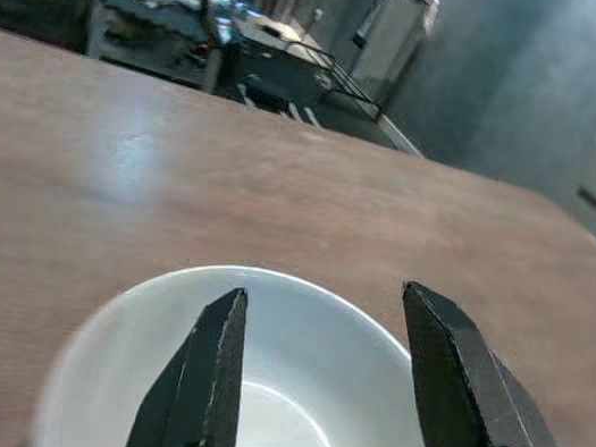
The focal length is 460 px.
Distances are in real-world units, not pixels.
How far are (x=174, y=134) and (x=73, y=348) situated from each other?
0.974ft

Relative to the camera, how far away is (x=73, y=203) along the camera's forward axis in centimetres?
28.3

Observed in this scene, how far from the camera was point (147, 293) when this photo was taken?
0.582ft

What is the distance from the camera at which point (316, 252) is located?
0.364 m

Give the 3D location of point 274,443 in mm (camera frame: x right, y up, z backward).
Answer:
(-10, -95, -196)

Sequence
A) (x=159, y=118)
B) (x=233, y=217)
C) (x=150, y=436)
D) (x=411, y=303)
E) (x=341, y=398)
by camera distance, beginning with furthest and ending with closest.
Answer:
1. (x=159, y=118)
2. (x=233, y=217)
3. (x=341, y=398)
4. (x=411, y=303)
5. (x=150, y=436)

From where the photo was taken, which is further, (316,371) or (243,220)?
(243,220)

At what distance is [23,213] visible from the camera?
0.845 ft

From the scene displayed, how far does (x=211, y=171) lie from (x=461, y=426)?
1.131 feet

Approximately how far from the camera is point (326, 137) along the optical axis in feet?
1.937

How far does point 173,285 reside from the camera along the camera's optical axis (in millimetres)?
186

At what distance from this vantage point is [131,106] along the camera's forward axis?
0.424m

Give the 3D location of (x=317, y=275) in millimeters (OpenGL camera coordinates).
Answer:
(14, -38, -340)

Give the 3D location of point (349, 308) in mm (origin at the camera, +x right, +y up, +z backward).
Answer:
(23, -39, -214)

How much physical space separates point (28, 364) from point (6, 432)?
32 mm

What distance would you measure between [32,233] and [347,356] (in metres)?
0.182

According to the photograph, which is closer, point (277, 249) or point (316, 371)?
point (316, 371)

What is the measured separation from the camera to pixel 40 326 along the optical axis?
206mm

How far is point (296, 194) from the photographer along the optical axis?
1.411ft

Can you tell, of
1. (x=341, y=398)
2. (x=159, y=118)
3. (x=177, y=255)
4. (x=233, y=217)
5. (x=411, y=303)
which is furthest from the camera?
(x=159, y=118)

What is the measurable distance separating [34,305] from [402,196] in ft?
1.366

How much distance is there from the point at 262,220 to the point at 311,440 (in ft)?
0.639
